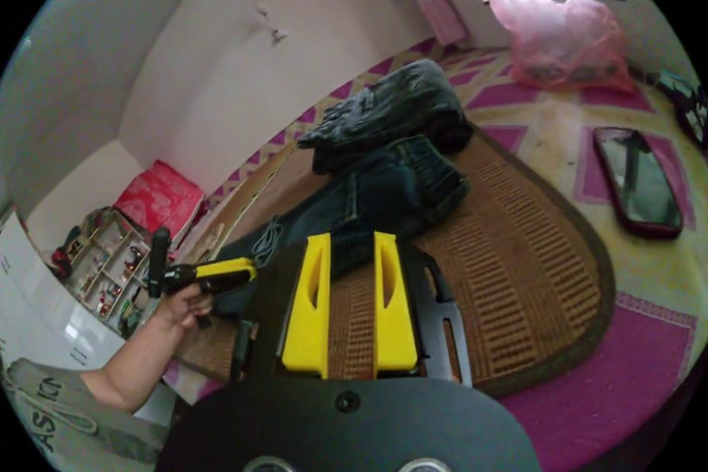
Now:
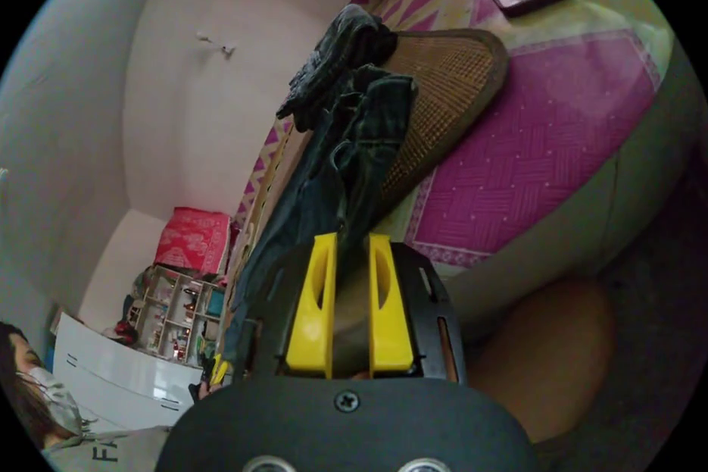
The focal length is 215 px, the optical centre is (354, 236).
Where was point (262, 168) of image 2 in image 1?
[256, 163]
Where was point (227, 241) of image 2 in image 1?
[191, 217]
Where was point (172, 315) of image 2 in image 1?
[110, 267]
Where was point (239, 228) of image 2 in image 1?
[208, 209]
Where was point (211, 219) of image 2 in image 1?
[185, 188]
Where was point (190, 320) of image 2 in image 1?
[125, 280]
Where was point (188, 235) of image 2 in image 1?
[156, 193]
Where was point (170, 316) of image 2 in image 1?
[108, 267]
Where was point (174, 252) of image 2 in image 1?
[136, 205]
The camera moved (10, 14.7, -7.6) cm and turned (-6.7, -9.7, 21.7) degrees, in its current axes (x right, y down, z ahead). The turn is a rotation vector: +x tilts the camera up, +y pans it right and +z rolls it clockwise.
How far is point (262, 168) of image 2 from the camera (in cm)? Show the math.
In image 1: (256, 163)
Lens distortion: too large to triangulate
Estimated depth: about 264.9 cm
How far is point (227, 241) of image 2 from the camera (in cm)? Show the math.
In image 1: (191, 217)
Lens distortion: too large to triangulate
Estimated depth: about 309.2 cm
